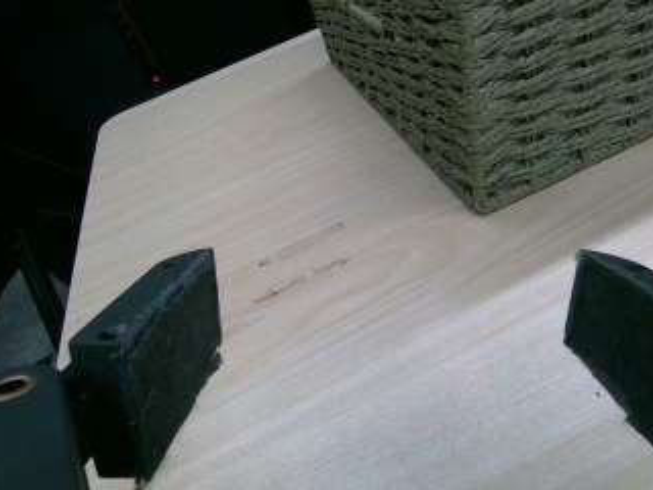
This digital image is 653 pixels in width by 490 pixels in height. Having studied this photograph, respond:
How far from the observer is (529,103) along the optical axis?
0.615ft

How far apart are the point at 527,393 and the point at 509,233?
0.080 m

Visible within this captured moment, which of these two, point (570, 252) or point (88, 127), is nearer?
point (570, 252)

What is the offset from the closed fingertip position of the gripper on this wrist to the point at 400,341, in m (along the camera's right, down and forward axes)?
(0.015, 0.034, 0.075)

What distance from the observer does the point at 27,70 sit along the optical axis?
40.35 inches

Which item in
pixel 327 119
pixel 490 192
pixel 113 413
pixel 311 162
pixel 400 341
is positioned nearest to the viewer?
pixel 113 413

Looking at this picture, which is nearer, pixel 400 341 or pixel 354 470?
pixel 354 470

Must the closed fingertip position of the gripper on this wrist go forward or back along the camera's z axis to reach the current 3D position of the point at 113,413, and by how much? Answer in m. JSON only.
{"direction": "back", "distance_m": 0.044}

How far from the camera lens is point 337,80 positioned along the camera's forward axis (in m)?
0.376

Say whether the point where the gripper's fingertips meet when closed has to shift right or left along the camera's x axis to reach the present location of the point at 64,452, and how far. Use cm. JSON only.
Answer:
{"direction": "left", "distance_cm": 4.7}

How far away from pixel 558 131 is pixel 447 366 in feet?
0.399

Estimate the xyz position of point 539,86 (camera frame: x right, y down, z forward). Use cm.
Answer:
(9.2, -6.8, 18.4)

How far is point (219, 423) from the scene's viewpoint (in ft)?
0.620

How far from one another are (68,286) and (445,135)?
111.4 cm

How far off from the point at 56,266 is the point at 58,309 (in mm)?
115

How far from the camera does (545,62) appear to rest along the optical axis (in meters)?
0.178

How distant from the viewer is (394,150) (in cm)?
28.3

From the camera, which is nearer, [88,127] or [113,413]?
[113,413]

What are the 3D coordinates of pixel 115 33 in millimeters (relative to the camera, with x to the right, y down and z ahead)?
(-486, -488, 1051)

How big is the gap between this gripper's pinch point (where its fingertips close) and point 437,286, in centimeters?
9.5

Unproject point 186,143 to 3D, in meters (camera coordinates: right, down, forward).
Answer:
(-0.117, -0.085, 0.380)

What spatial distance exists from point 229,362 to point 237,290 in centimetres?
4.3

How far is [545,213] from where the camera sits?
209 mm

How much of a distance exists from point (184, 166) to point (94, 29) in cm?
89.7

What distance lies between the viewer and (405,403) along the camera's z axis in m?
0.169

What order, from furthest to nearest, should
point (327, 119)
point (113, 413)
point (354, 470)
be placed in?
point (327, 119), point (354, 470), point (113, 413)

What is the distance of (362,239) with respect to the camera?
0.778 ft
